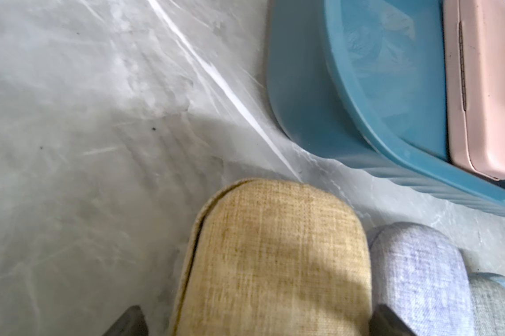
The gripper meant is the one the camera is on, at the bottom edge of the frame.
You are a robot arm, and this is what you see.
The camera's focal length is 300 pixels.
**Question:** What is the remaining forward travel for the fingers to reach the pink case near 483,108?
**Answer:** About 16.3 centimeters, forward only.

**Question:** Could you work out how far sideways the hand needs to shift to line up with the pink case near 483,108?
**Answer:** 17.9 centimeters to the right, more or less.

